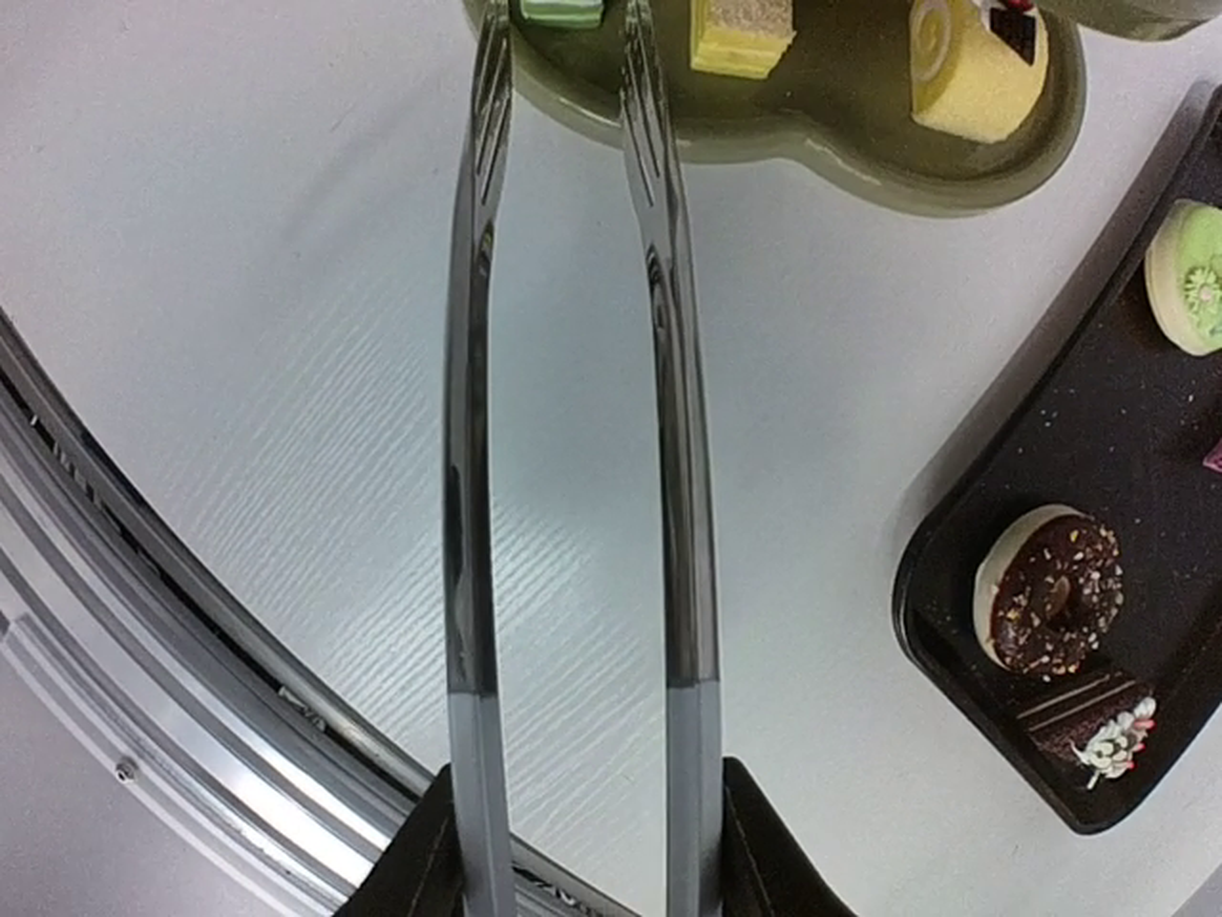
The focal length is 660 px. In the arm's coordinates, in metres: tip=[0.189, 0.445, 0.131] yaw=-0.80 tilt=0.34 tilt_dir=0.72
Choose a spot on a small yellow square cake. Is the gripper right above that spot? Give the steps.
Small yellow square cake: pixel (743, 29)
Spot straight below the gripper: (585, 565)
Gap right in the image ≈ 0.048 m
Gap up in the image ≈ 0.170 m
Image right, in the arm's axes = (cos(yaw), sin(yaw)) = (cos(-0.80), sin(-0.80)) = (0.697, -0.717)
Image up, in the arm's axes = (-sin(yaw), cos(yaw)) = (0.717, 0.697)
Move = gap right × image right + gap up × image up = 0.048 × (0.697, -0.717) + 0.170 × (0.717, 0.697) = (0.155, 0.084) m
New position = tip + move = (0.189, 0.445) + (0.155, 0.084) = (0.344, 0.529) m
Distance to move = √(0.155² + 0.084²) = 0.176 m
Lined up (within 0.02 m)? 0.176 ≥ 0.02, so no
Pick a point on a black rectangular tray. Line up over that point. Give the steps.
Black rectangular tray: pixel (1127, 440)
Spot straight below the gripper: (585, 565)
Gap right in the image ≈ 0.238 m
Gap up in the image ≈ 0.042 m
Image right, in the arm's axes = (cos(yaw), sin(yaw)) = (cos(-0.80), sin(-0.80)) = (0.697, -0.717)
Image up, in the arm's axes = (-sin(yaw), cos(yaw)) = (0.717, 0.697)
Move = gap right × image right + gap up × image up = 0.238 × (0.697, -0.717) + 0.042 × (0.717, 0.697) = (0.196, -0.141) m
New position = tip + move = (0.189, 0.445) + (0.196, -0.141) = (0.385, 0.304) m
Distance to move = √(0.196² + (-0.141)²) = 0.241 m
Lined up to begin with (within 0.02 m)? 0.241 ≥ 0.02, so no
